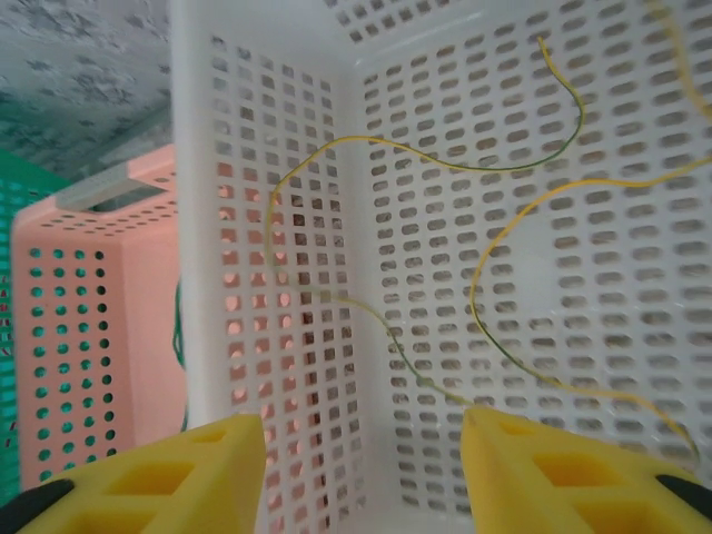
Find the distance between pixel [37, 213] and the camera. ~30.1 centimetres
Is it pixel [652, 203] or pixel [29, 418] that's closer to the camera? pixel [652, 203]
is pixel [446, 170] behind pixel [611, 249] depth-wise yep
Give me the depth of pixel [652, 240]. ~19.0 centimetres
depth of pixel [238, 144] ~20.8 centimetres
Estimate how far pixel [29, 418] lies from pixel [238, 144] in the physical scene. ~26.3 centimetres
